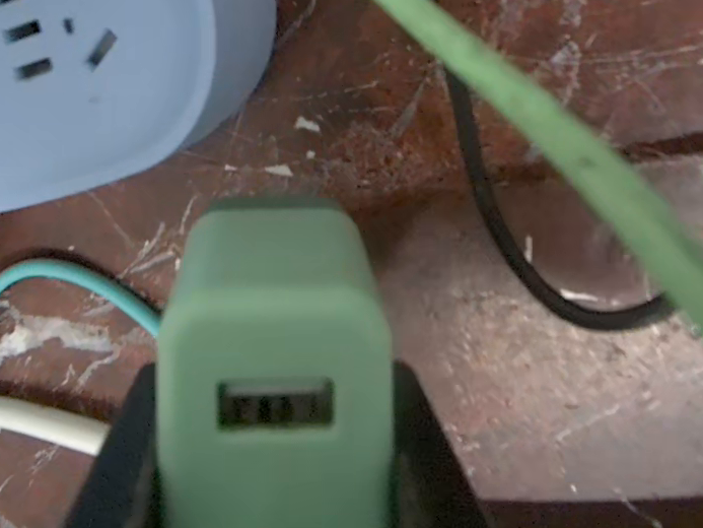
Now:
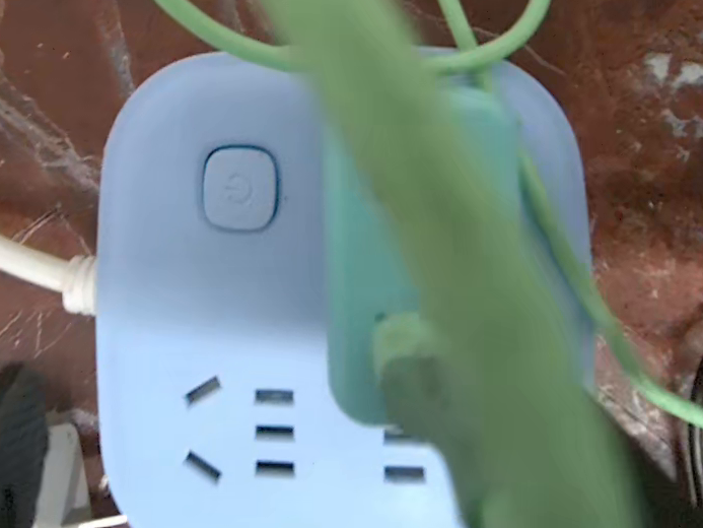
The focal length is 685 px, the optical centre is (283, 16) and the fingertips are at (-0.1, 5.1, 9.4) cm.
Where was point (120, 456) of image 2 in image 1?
out of view
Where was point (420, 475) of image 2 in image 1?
[47, 62]
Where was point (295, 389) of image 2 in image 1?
out of view
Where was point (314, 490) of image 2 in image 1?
out of view
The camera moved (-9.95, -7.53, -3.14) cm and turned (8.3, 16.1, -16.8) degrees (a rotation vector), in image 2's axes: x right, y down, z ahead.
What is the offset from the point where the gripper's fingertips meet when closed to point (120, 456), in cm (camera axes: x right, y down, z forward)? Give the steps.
In image 1: out of view, so can't triangulate
Depth by eye ≈ 13.6 cm
Right of the camera ≈ -3.3 cm
Down from the camera ≈ 8.2 cm
From the fingertips = (right, down, depth) - fingertips = (-3.3, 8.2, 13.6) - (-0.1, 5.1, 9.4) = (-3.2, 3.1, 4.2) cm
Between the fingers? no
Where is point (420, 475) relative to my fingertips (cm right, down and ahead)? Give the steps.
In image 1: (47, 62)
Lens distortion: small
Without the rotation = (47, 62) rotated by (-8.3, -16.1, 16.8) degrees = (-222, 63)
Disparity in x = -222 - 420 = -642 px
Pixels from centre = -222 - 283 = -505 px
Depth = (focal length · move right - pixels from centre · move ahead) / disparity = (685 · (-9.95) - (-505) · (-3.14)) / (-642) = (-6815.75 - 1585.7) / (-642) = -8401.45 / (-642) = 13.1 cm
Right of the camera ≈ 2.6 cm
Down from the camera ≈ 8.2 cm
From the fingertips = (right, down, depth) - fingertips = (2.6, 8.2, 13.1) - (-0.1, 5.1, 9.4) = (2.7, 3.1, 3.7) cm
Between the fingers? no
